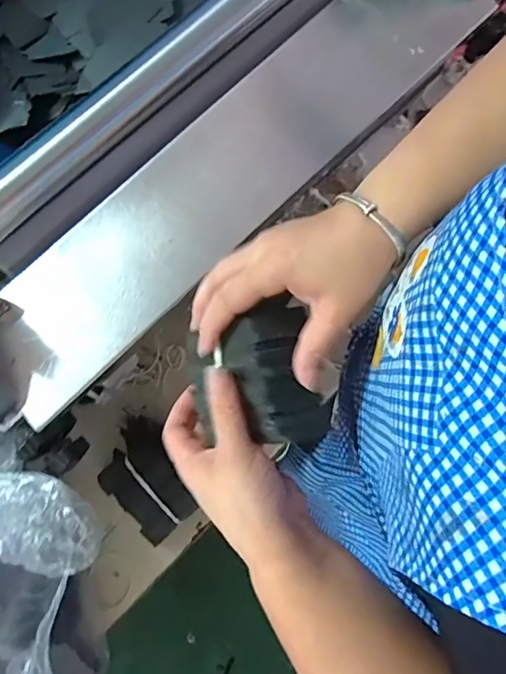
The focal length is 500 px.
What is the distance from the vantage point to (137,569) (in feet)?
1.76

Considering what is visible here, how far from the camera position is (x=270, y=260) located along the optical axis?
0.30 metres

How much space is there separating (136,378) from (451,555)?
40.7 centimetres

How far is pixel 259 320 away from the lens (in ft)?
1.09

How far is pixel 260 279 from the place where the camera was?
0.993 feet

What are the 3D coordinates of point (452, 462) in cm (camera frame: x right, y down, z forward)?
(7.4, 4.5, 19.9)

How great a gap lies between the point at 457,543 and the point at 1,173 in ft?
1.16

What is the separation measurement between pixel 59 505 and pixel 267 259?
0.21 m

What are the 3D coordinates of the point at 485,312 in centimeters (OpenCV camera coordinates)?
(8.0, -1.0, 17.8)

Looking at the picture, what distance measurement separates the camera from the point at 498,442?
7.08 inches

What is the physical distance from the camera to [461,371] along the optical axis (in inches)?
7.81

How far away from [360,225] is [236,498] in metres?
0.18

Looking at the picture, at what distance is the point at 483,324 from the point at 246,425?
0.18 meters

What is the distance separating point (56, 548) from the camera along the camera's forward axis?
33.9 cm

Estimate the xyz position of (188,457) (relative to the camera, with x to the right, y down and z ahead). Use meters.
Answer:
(-0.046, 0.079, 0.349)

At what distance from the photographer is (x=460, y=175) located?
0.30 meters

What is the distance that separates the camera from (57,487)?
329 mm
